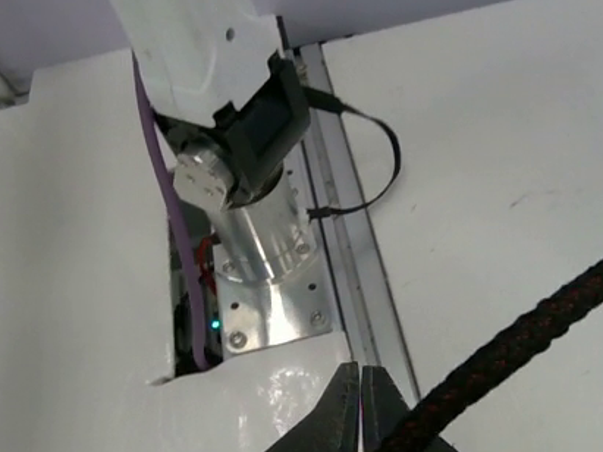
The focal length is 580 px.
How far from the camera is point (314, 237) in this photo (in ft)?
1.524

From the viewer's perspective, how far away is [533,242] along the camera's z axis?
430 millimetres

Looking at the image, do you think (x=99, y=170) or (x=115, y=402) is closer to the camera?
(x=115, y=402)

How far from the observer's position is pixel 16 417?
0.428 metres

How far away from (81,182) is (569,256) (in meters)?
0.432

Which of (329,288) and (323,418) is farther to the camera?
(329,288)

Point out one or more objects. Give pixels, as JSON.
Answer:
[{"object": "braided cable", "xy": [593, 288]}]

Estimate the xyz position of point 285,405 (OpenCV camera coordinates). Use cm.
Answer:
(-1.1, 12.3, 38.8)

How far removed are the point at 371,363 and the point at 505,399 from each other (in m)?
0.094

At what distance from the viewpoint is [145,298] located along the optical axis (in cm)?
46.7

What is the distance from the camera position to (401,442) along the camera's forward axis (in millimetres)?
73

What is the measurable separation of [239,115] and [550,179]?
27.5 centimetres

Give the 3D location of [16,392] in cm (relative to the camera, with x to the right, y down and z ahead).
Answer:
(-21.0, 12.4, 44.1)

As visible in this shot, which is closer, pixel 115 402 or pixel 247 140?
pixel 247 140

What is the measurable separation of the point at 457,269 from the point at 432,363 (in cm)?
8.0

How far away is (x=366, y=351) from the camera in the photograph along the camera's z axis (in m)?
0.404

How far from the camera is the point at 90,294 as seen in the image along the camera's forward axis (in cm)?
48.1

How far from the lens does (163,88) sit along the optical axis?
0.317 meters
